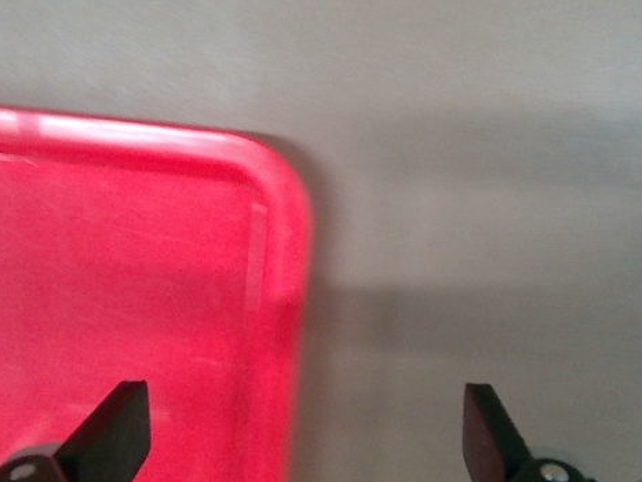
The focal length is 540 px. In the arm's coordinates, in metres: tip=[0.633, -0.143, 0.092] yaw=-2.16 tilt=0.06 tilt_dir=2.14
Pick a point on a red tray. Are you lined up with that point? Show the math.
Red tray: at (288, 291)
Going straight down, the gripper lands at: (324, 313)
Error right in the image ≈ -0.014 m
Error up in the image ≈ 0.021 m
Image right, in the arm's axes = (cos(yaw), sin(yaw)) = (cos(-2.16), sin(-2.16)) = (-0.556, -0.831)
Image up, in the arm's axes = (-sin(yaw), cos(yaw)) = (0.831, -0.556)
Move = error right × image right + error up × image up = -0.014 × (-0.556, -0.831) + 0.021 × (0.831, -0.556) = (0.025, 0.000) m
Goal = tip + move = (0.633, -0.143) + (0.025, 0.000) = (0.658, -0.143) m
Length of the move = √(0.025² + 0.000²) = 0.025 m
Lined up (within 0.02 m)? 0.025 ≥ 0.02, so no
